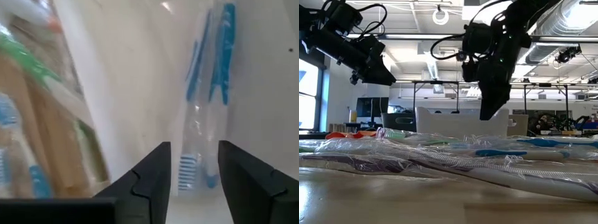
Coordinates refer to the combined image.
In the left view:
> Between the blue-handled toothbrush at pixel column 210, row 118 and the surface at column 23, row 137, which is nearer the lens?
Pretty sure it's the blue-handled toothbrush at pixel column 210, row 118.
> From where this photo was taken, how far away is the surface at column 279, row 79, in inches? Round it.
It's 6 in away.
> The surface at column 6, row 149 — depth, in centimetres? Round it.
Somewhere near 20 cm.
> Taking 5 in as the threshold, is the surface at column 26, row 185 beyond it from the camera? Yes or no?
yes
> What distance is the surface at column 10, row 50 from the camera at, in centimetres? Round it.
Close to 18 cm.
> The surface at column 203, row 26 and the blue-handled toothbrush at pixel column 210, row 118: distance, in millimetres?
Best guess: 63 mm.
